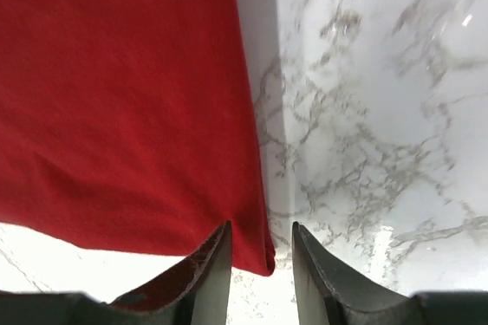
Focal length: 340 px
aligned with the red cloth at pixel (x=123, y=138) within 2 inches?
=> No.
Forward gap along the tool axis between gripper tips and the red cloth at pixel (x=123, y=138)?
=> 3.8 centimetres.
